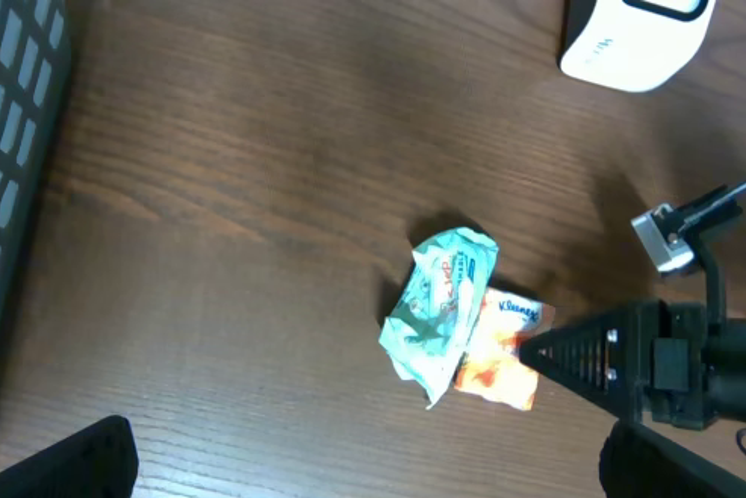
(1) Sweeping the teal packet at [427, 330] away from the white barcode scanner at [631, 38] means moving it which way in the image, left or right?
Solution: left
(2) Seen from behind a backlit sign showing this photo, does the teal packet at [427, 330] appear to the left or right of the white barcode scanner at [631, 38]?
Solution: right
(3) Sliding a ruler held flat across the picture from its bottom edge upward, which of the teal packet at [427, 330] or the white barcode scanner at [631, 38] does the ruler reach first?
Solution: the teal packet
